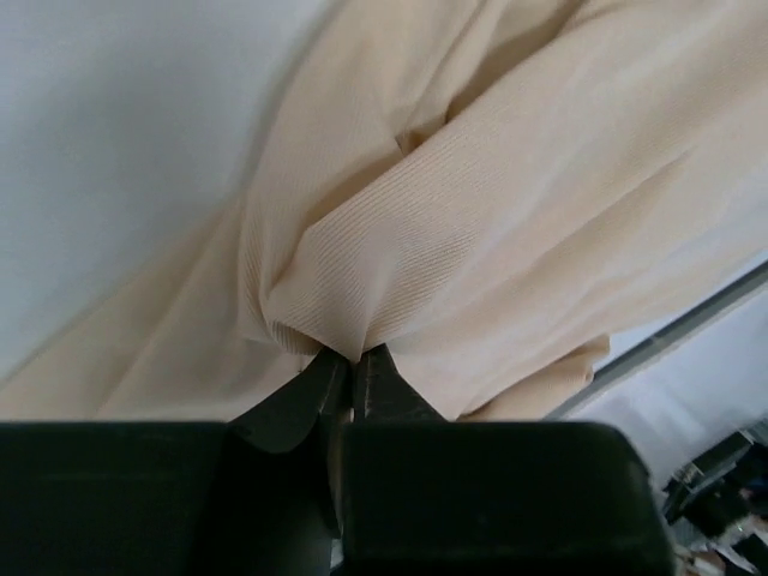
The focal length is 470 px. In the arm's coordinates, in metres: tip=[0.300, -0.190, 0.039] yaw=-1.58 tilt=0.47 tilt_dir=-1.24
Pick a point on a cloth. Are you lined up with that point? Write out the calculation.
Cloth: pixel (497, 185)
Going straight down, the gripper lands at: (333, 303)
Gap right in the image: about 0.050 m
Gap up in the image: about 0.040 m
Image right, in the arm's axes = (cos(yaw), sin(yaw)) = (cos(-1.58), sin(-1.58)) = (-0.009, -1.000)
Image up, in the arm's axes = (-sin(yaw), cos(yaw)) = (1.000, -0.009)
Move = gap right * image right + gap up * image up = 0.050 * (-0.009, -1.000) + 0.040 * (1.000, -0.009) = (0.040, -0.050) m
Goal = tip + move = (0.300, -0.190) + (0.040, -0.050) = (0.340, -0.240) m
Length of the move = sqrt(0.040^2 + (-0.050)^2) = 0.064 m
Lined up (within 0.02 m)? 0.064 >= 0.02, so no
